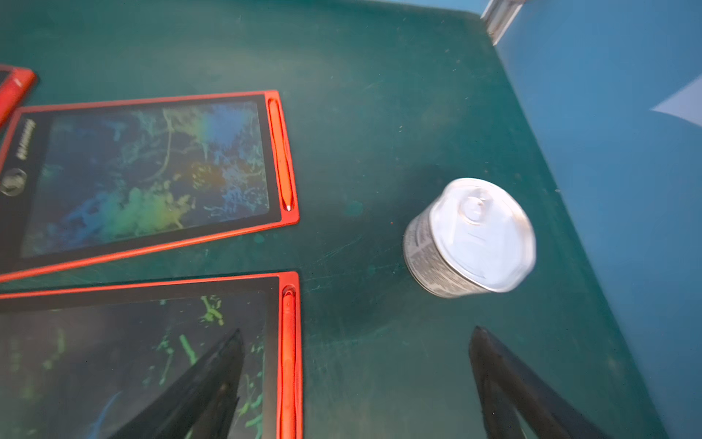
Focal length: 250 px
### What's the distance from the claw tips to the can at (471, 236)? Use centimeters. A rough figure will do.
12 centimeters

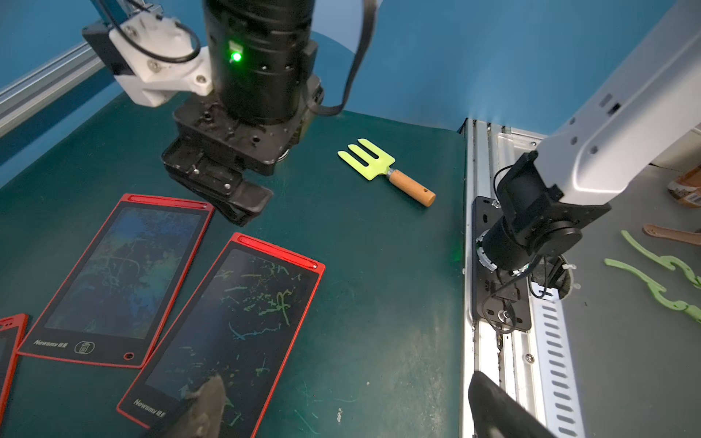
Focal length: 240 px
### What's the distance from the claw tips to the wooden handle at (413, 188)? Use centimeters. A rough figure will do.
33 centimeters

